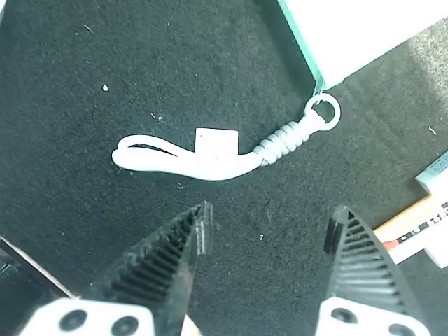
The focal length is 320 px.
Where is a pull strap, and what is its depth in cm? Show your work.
Position in the image: (188, 157)
Opposite edges: (126, 168), (338, 122)
Apparent size = sqrt((338 - 126)**2 + (168 - 122)**2) = 217 px
Real size ~ 15.2 cm
Depth = focal length * real size / apparent size = 320 * 15.2 / 217 = 22.4 cm
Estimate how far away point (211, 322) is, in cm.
25.8
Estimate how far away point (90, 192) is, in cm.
22.8
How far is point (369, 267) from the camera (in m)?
0.091
